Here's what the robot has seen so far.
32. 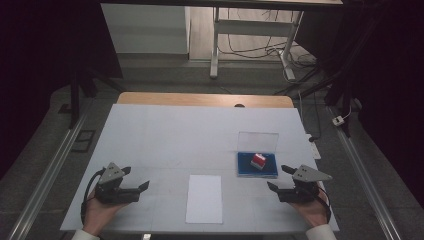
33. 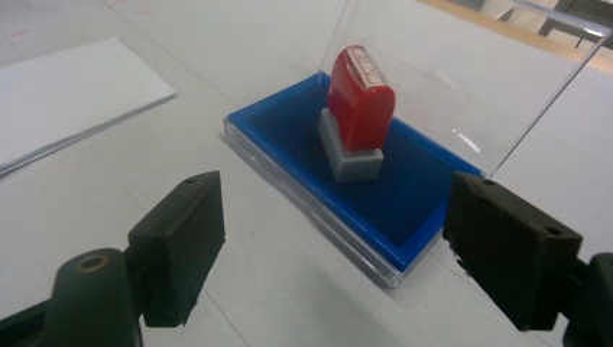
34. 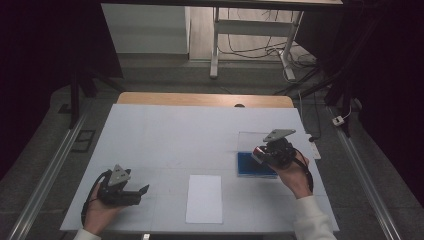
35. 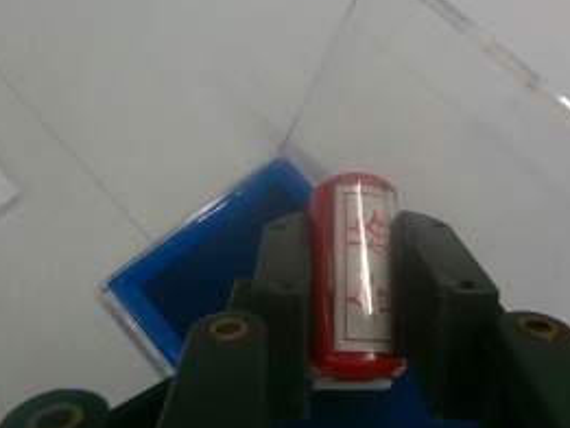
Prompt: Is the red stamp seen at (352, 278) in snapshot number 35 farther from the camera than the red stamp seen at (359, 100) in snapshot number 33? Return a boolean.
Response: false

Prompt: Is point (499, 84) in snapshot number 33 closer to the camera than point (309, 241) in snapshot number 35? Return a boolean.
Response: false

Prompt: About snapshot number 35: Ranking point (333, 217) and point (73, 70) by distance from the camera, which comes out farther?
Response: point (73, 70)

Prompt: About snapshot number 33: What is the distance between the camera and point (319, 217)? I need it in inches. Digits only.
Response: 7

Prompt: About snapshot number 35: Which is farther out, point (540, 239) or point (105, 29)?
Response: point (105, 29)

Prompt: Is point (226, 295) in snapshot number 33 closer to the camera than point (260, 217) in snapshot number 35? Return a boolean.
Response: true

